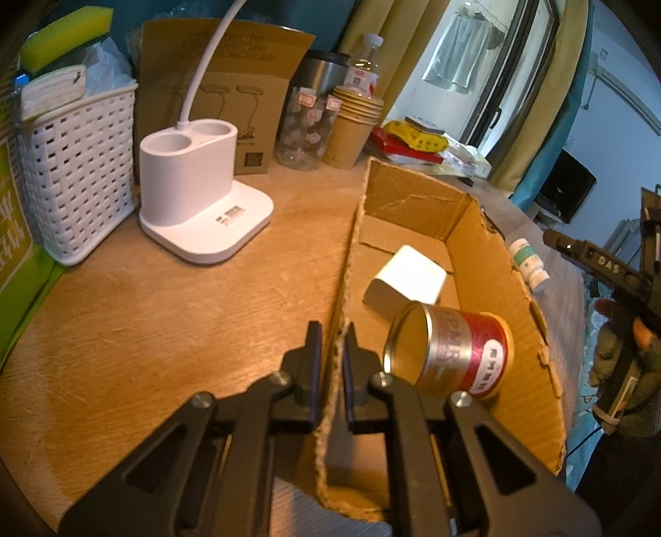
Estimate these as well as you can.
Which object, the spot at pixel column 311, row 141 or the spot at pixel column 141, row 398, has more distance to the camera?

the spot at pixel column 311, row 141

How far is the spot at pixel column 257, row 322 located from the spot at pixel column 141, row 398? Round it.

approx. 9 centimeters

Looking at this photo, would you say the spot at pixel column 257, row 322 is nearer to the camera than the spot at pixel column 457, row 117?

yes

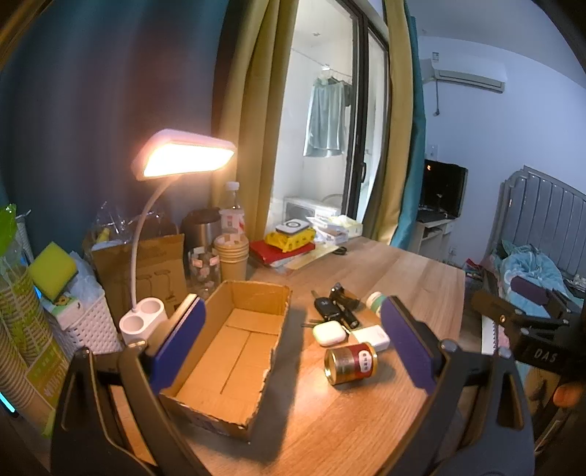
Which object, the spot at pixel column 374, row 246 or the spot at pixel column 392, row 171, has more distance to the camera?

the spot at pixel column 392, row 171

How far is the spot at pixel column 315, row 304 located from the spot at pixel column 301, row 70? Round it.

approx. 230 centimeters

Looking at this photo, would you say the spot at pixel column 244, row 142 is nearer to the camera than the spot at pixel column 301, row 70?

yes

